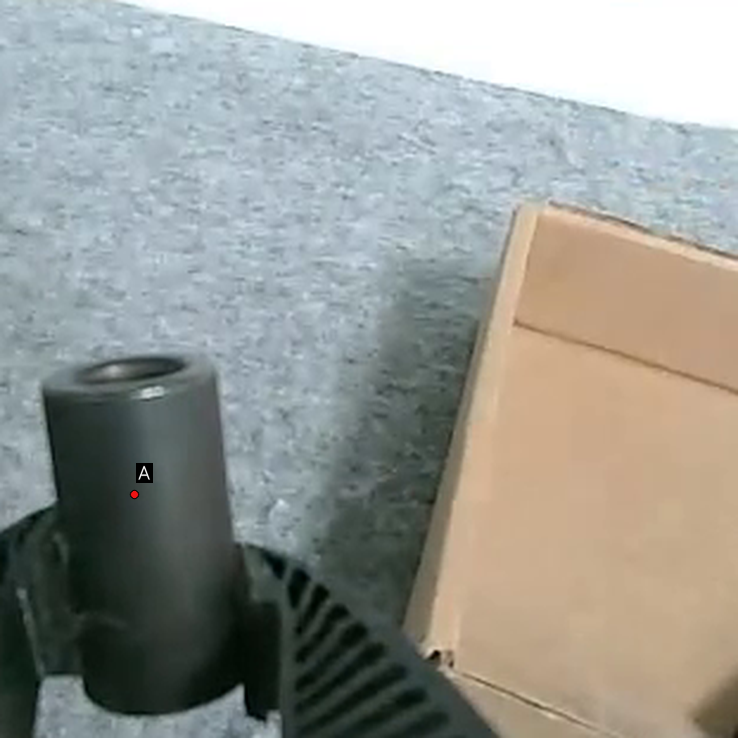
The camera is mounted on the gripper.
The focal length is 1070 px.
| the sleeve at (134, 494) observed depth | 103 millimetres |
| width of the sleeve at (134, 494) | 17 millimetres |
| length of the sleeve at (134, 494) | 37 millimetres |
